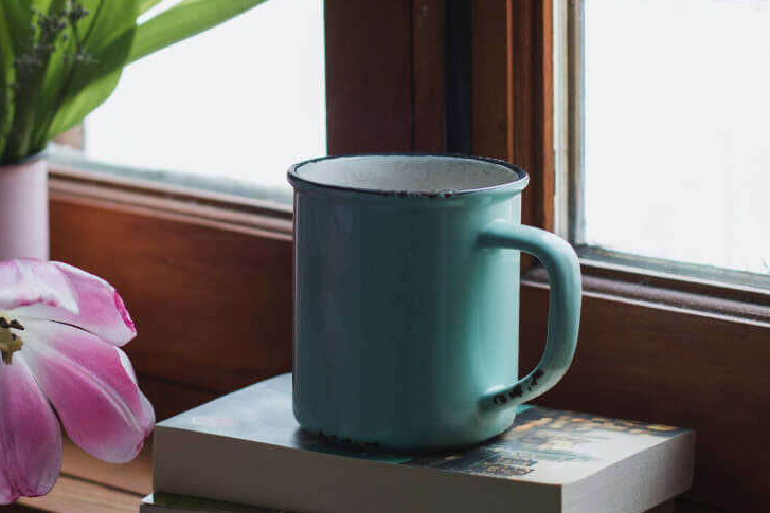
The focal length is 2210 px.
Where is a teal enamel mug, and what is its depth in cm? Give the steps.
Pixel: (418, 299)
Edge pixels: (404, 153), (434, 449)
Span in pixels = √((434 - 404)² + (449 - 153)²) = 298 px
Physical span ≈ 9.6 cm
Depth = focal length · physical span / span in pixels = 2210 · 9.6 / 298 = 71.2 cm
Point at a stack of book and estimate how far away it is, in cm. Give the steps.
Pixel: (404, 511)
Edge pixels: (143, 511), (669, 511)
Span in pixels = 669 - 143 = 526 px
Physical span ≈ 17.0 cm
Depth = focal length · physical span / span in pixels = 2210 · 17.0 / 526 = 71.4 cm
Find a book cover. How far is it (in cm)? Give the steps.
Pixel: (430, 489)
Edge pixels: (155, 457), (685, 489)
Span in pixels = √((685 - 155)² + (489 - 457)²) = 531 px
Physical span ≈ 17.2 cm
Depth = focal length · physical span / span in pixels = 2210 · 17.2 / 531 = 71.6 cm
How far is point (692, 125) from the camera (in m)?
0.78
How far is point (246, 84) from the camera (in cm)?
93.1
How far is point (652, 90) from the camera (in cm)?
79.2
